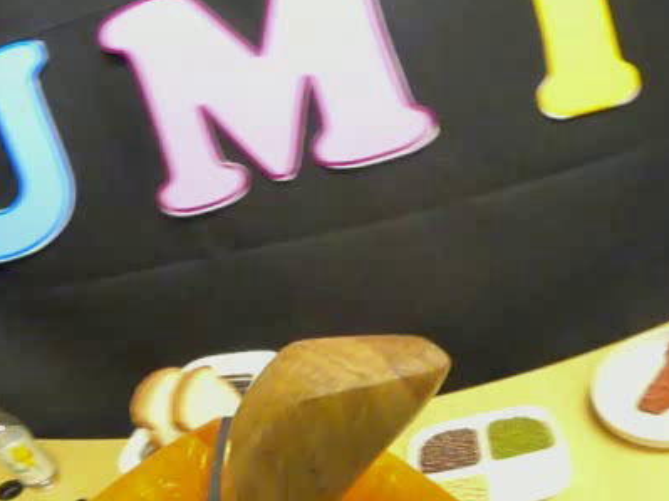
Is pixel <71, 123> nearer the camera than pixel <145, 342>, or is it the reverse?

pixel <71, 123>

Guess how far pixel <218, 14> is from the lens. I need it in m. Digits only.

0.581

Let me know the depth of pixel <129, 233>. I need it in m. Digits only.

0.674

